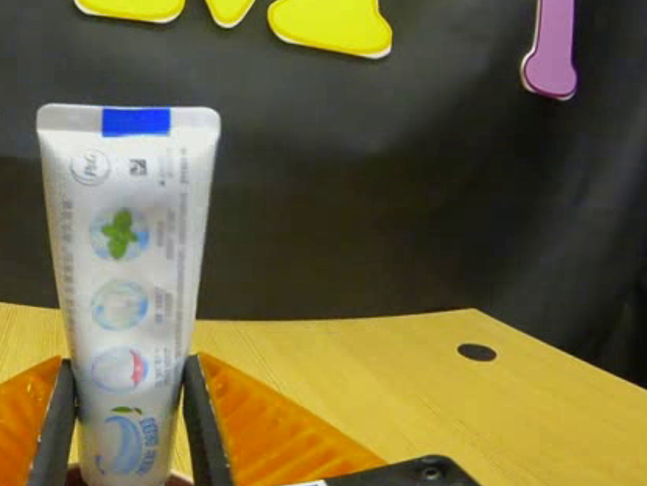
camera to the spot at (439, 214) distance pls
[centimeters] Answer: 60.5 cm
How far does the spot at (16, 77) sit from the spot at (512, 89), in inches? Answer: 22.5 in
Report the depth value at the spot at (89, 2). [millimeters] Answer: 359 mm
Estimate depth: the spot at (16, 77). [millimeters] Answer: 349 mm
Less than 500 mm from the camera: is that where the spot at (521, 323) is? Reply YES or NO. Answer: NO
